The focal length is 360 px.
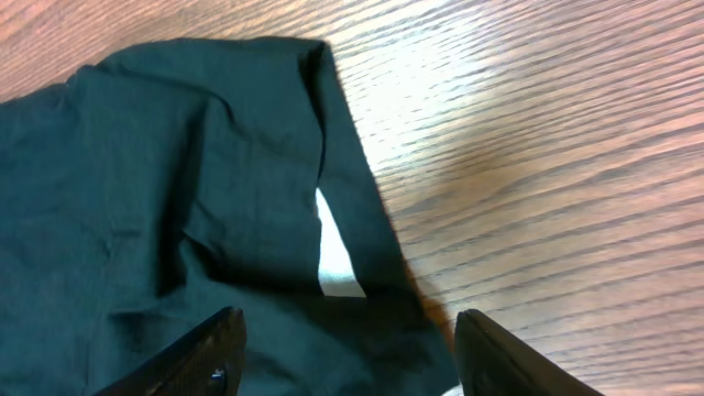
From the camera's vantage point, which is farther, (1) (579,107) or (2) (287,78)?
(2) (287,78)

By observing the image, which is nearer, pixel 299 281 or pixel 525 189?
pixel 525 189

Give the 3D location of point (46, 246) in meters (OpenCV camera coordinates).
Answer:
(-0.219, 0.036, 0.256)

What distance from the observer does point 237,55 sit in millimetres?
192

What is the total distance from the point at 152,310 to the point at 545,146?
0.26m

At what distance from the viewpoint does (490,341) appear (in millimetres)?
73

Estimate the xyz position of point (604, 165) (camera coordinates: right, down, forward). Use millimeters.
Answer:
(119, -14, 164)

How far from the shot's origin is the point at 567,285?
0.18 metres

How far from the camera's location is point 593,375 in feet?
0.60

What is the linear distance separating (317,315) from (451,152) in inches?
4.57

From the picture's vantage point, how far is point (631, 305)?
17.2 cm

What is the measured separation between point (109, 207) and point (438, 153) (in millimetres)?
205

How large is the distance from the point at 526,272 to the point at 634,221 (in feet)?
0.17

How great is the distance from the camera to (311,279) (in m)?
0.21

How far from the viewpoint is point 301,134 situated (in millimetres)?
194

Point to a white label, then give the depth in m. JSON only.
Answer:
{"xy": [334, 259], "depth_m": 0.206}

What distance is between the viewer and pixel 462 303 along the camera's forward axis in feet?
0.63

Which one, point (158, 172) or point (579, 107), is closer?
point (579, 107)
